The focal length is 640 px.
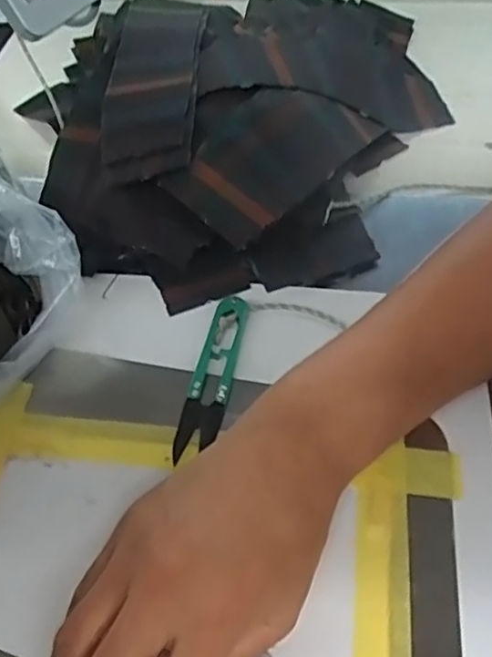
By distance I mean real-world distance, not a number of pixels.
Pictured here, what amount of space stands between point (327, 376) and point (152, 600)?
11.7 cm

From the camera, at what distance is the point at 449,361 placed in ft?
0.952

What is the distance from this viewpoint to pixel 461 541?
298 millimetres

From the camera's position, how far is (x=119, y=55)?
46.2cm

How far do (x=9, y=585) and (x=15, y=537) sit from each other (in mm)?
23

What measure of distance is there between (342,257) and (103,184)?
0.153m

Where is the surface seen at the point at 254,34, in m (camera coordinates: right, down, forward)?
(0.006, -0.213, 0.465)

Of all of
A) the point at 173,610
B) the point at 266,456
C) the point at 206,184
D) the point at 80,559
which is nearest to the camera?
the point at 173,610

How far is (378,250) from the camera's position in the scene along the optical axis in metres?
0.404

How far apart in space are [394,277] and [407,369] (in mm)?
120

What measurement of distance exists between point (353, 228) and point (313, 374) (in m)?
0.150

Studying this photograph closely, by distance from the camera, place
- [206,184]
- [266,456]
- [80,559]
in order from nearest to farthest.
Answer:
[266,456]
[80,559]
[206,184]

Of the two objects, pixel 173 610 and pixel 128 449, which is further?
pixel 128 449

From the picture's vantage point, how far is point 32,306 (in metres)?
0.368

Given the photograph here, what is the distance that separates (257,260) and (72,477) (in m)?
0.167

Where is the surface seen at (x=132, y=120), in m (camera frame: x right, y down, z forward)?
(-0.072, -0.132, 0.410)

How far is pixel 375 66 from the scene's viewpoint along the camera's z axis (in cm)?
50.8

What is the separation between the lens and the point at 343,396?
0.284 metres

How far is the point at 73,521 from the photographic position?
0.321 meters

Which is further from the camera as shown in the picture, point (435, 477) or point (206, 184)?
point (206, 184)

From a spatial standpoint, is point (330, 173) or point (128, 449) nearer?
point (128, 449)

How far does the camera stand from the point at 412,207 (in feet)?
1.370

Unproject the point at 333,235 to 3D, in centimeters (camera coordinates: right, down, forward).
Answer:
(5.4, -5.8, 40.0)
